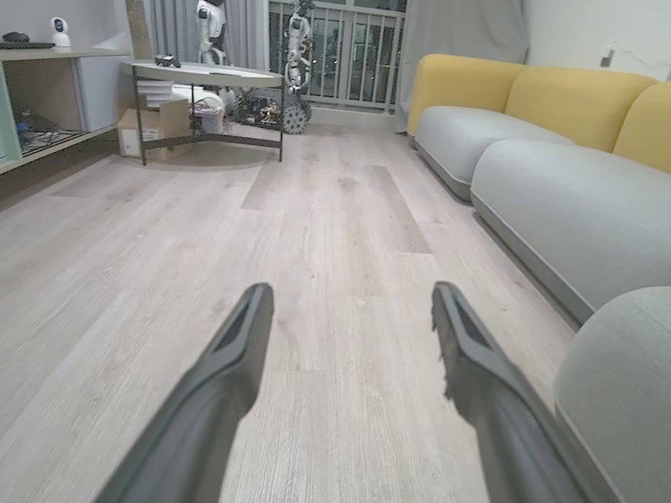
Is pixel (x=201, y=283) further away from the camera than pixel (x=260, y=145)? Answer: No.
Distance of pixel (x=30, y=29) from the lens? Give it in metres. Number only. Answer: 1.96
Estimate the distance between the camera and pixel (x=98, y=214). Give it in metres. Number only. Answer: 1.55
How far does pixel (x=506, y=3) lie from the point of view of this shot? Give it in metres. Number only. Answer: 3.25
